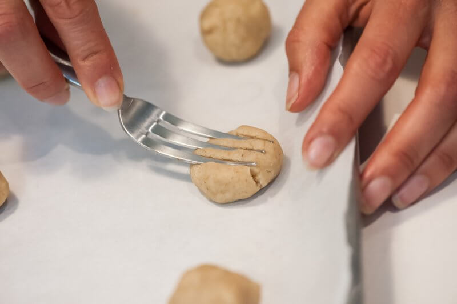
### what depth is the stainless steel fork at x=154, y=123 at
Answer in metres.
0.280 m

### Tell me the distance between pixel x=11, y=251 and the stainless steel fork at x=154, y=123. Answer in metres.
0.076 m

### What's the as-the-crow-flies distance from pixel x=425, y=243 to pixel x=260, y=188? Answer in metres.
0.065 m

### Estimate the distance from the camera to pixel x=90, y=230. Answer in metres.
0.266 m

### Quick one: depth of pixel x=260, y=188? Answer in metres.
0.264 m

